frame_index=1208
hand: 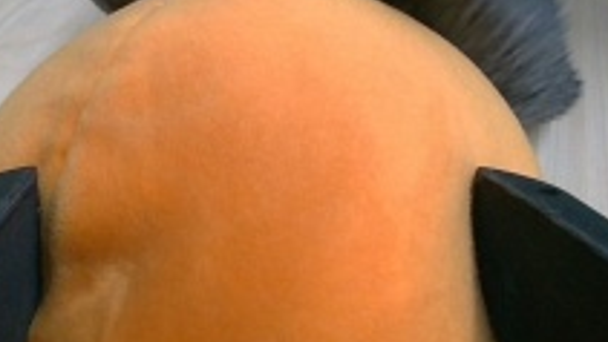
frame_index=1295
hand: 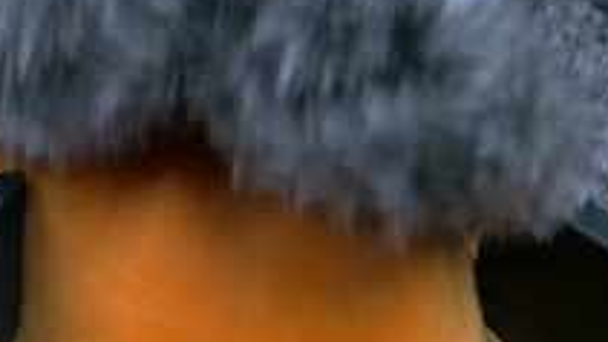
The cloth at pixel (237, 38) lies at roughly 2.5 inches from the camera.
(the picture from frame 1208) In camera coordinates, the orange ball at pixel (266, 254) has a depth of 3.0 inches.
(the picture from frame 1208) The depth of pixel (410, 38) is 4.2 inches.
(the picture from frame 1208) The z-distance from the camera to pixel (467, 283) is 3.4 inches.
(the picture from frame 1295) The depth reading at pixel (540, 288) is 3.3 inches.
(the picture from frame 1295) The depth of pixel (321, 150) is 2.5 inches.
